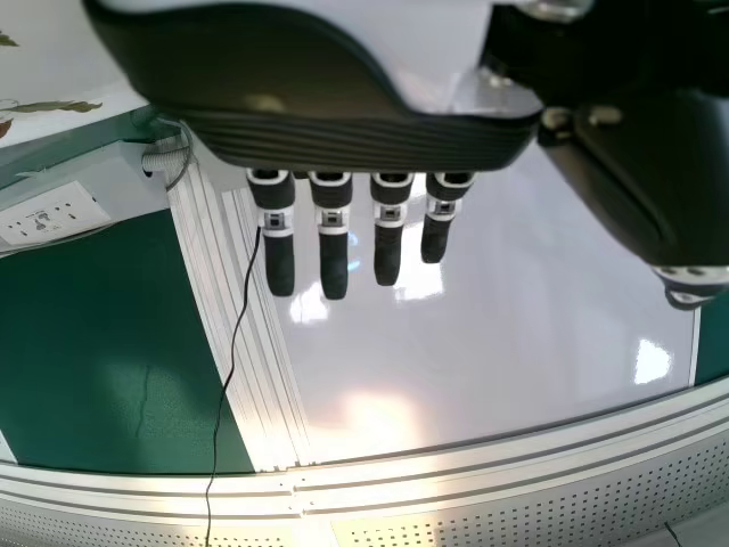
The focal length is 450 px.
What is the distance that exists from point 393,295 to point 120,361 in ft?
1.24

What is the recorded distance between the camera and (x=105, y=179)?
425 mm

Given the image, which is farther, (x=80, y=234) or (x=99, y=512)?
(x=99, y=512)

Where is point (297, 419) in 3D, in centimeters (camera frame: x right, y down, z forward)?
(-9.9, 20.0, 54.2)

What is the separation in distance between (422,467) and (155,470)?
397 millimetres

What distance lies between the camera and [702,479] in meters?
0.55

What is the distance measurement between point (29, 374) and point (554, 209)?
2.542ft

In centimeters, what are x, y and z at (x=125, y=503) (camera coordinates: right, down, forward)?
(-40.8, 39.4, 59.6)

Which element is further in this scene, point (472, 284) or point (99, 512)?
point (99, 512)

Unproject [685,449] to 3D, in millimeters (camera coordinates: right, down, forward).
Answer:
(462, 280, 535)

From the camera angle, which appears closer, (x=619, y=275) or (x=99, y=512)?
(x=619, y=275)

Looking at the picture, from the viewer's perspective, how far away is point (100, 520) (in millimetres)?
616

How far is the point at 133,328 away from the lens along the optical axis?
52.2cm

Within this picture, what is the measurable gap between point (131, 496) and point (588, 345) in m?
0.71

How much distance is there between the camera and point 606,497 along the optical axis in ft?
1.83

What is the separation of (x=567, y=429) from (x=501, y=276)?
23.6 centimetres

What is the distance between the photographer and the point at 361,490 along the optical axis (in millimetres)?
560

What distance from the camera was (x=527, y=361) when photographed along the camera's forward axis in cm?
51.1

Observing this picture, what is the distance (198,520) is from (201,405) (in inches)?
8.85

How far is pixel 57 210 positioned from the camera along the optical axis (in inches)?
17.27

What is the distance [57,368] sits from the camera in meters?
0.55
